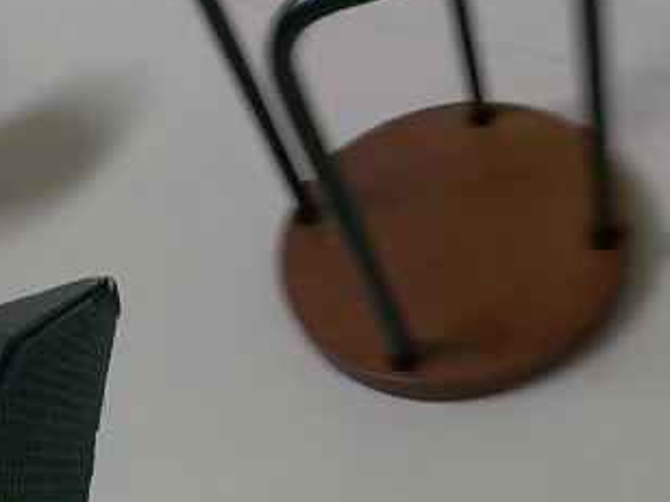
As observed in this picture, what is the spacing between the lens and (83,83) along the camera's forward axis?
0.36m

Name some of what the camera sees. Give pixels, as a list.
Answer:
- holder (460, 248)

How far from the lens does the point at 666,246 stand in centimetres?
23.6

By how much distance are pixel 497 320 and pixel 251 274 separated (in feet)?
0.27

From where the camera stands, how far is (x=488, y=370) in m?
0.22

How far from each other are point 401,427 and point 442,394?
0.55 inches

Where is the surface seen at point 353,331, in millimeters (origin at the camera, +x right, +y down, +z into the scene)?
(5, 22, 238)

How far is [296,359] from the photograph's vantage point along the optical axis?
24.8 cm

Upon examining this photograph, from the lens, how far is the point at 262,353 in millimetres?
253

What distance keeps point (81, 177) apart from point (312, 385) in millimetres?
141

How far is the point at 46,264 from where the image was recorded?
30.3 centimetres

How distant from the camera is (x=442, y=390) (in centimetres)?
22.3

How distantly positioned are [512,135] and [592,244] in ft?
0.16

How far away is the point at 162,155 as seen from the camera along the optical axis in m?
0.32

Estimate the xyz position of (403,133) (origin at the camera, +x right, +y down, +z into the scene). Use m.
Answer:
(0.022, -0.038, 0.278)
